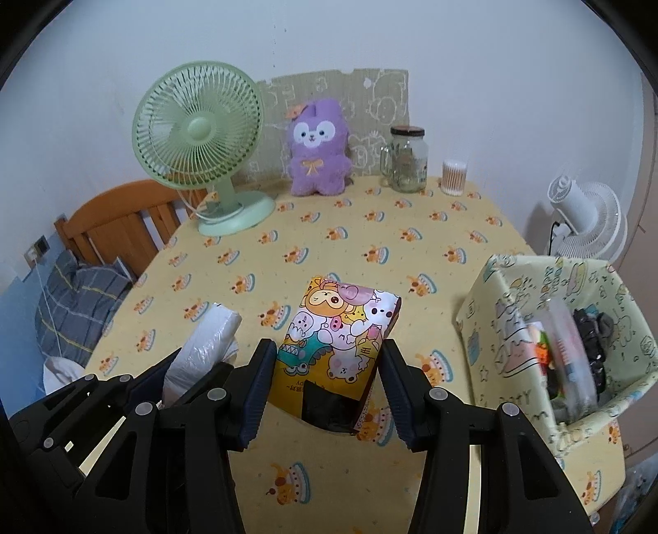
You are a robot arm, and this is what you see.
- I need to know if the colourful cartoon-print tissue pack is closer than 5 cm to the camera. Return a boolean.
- false
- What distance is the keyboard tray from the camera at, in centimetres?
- I don't see any keyboard tray in this image.
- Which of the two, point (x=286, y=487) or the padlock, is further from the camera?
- This photo doesn't show any padlock.
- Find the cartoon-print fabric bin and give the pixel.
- (x=506, y=312)
